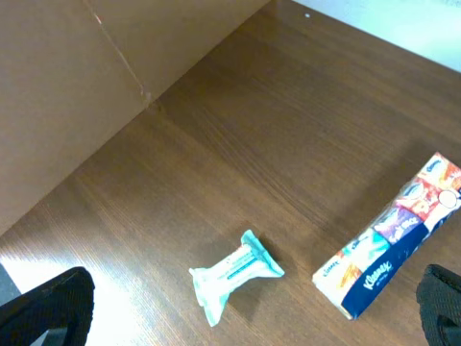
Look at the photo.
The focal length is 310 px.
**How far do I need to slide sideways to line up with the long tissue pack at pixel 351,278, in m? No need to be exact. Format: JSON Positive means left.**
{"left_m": -0.11}

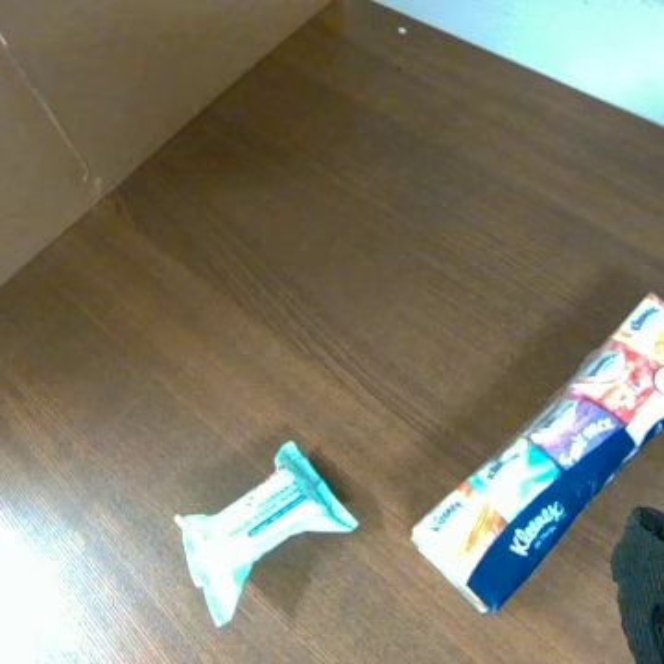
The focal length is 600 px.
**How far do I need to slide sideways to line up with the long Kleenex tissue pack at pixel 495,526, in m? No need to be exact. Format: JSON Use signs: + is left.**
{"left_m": -0.11}

